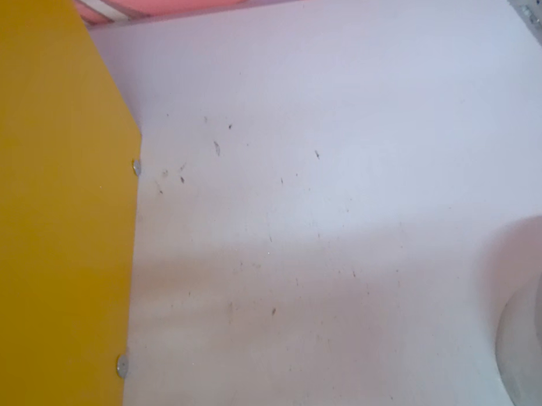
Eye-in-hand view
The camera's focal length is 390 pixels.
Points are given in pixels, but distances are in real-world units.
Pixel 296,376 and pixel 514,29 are 13 in apart.
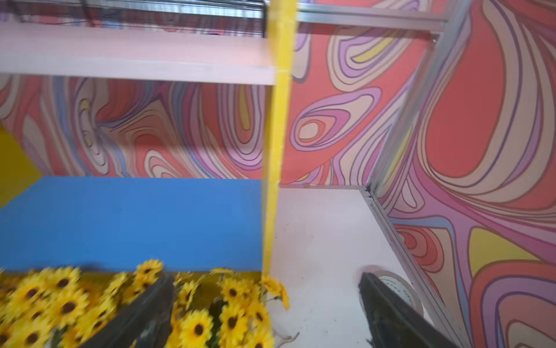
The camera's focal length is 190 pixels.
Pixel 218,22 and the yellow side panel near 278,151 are 16 in apart.
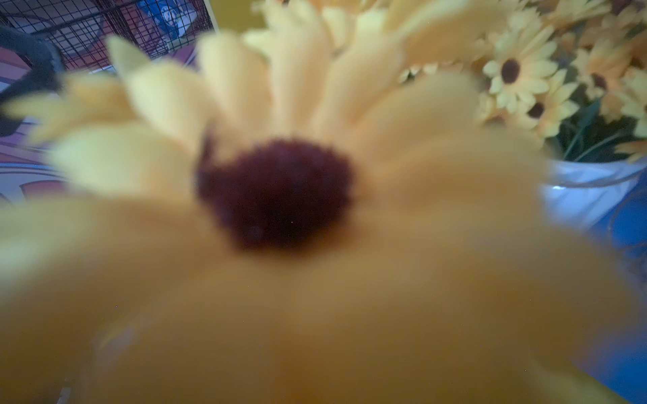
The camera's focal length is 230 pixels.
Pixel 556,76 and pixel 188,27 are 18 in apart.
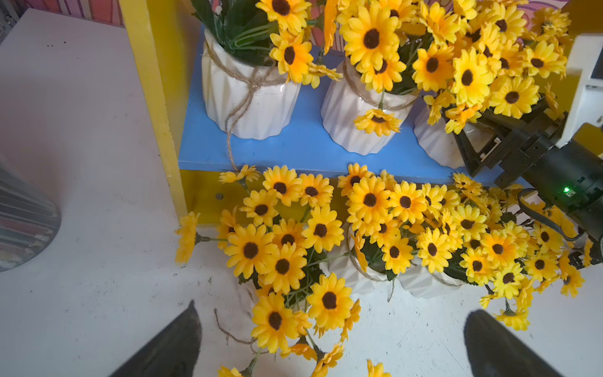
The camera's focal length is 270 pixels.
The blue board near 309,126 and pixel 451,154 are 7 in apart.
